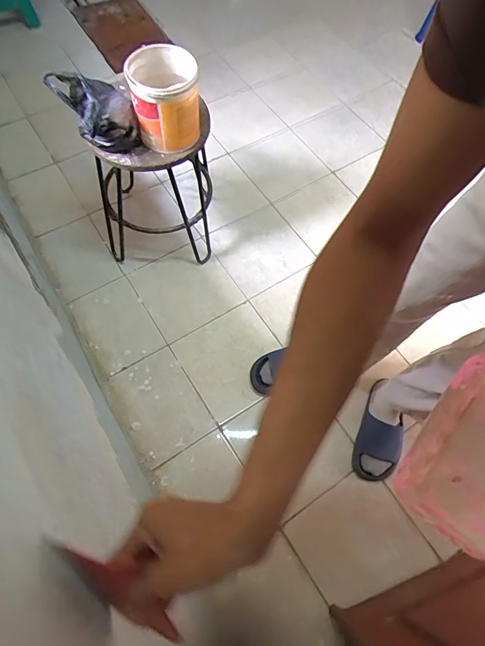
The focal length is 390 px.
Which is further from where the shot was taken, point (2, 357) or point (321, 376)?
point (2, 357)

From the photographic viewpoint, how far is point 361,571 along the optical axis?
3.402 feet

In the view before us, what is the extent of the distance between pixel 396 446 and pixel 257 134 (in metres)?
1.324

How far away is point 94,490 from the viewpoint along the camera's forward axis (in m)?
0.560

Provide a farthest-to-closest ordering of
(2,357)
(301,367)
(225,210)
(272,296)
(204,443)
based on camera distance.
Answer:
(225,210) → (272,296) → (204,443) → (2,357) → (301,367)

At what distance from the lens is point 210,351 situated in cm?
122.7

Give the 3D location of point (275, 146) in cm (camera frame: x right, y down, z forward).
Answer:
(13.4, -72.2, 160.8)

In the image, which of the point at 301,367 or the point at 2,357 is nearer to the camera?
the point at 301,367

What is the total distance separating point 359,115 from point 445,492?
53.77 inches

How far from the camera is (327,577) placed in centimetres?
102.5

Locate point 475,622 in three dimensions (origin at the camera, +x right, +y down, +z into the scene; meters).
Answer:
(0.380, 0.490, 0.643)

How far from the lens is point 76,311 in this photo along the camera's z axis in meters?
1.280

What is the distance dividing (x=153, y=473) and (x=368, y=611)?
60.8 cm

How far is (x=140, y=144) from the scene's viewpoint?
96.3 cm

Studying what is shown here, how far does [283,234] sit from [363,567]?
1.031m

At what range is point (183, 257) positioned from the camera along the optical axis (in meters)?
1.373

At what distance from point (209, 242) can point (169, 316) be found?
298 millimetres

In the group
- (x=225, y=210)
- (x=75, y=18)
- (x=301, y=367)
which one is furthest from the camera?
(x=75, y=18)

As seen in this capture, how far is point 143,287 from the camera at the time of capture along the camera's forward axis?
132.0cm

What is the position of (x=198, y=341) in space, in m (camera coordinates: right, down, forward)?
(-0.138, 0.060, 1.244)

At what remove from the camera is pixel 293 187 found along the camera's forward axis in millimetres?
1507

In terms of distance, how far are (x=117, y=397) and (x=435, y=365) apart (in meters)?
0.863

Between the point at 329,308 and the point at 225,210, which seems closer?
the point at 329,308
